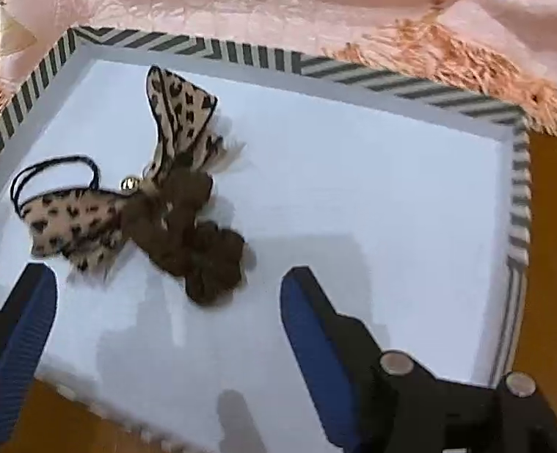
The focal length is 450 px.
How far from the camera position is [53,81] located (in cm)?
29.3

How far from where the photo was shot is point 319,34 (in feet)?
1.068

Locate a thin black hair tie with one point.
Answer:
(53, 173)

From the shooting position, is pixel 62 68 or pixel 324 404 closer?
pixel 324 404

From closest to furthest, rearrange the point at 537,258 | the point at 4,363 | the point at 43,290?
1. the point at 4,363
2. the point at 43,290
3. the point at 537,258

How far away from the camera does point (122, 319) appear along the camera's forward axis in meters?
0.235

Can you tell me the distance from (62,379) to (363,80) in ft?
0.814

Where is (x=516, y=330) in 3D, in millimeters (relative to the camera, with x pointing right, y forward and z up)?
(113, 186, -51)

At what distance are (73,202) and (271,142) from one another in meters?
0.126

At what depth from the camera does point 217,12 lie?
1.108 feet

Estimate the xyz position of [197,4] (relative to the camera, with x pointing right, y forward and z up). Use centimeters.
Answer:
(-6.2, 33.5, 18.3)

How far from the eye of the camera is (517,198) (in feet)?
0.745

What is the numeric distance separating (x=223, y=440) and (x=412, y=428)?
0.161 m

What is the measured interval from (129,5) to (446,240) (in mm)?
315

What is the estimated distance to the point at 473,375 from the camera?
0.212 meters

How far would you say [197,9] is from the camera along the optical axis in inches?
13.32

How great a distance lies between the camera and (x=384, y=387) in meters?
0.080

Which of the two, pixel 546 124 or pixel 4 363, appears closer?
pixel 4 363
